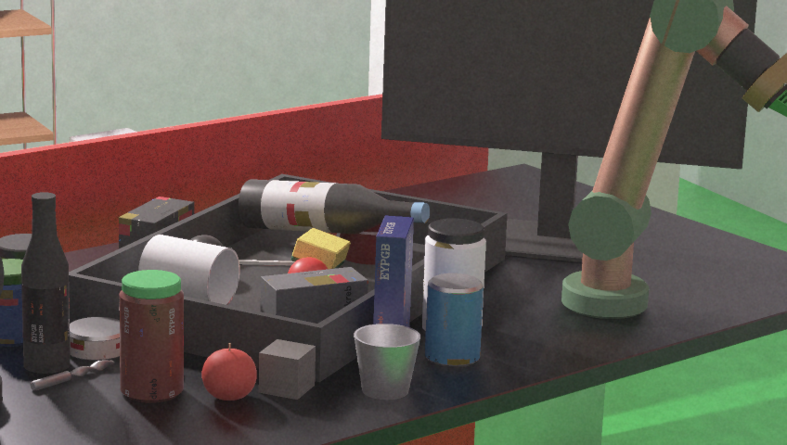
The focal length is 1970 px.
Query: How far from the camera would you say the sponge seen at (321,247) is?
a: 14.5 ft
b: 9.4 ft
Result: b
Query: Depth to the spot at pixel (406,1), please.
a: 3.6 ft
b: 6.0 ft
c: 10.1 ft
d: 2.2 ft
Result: c
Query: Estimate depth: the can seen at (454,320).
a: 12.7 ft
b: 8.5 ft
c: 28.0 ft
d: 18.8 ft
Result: b
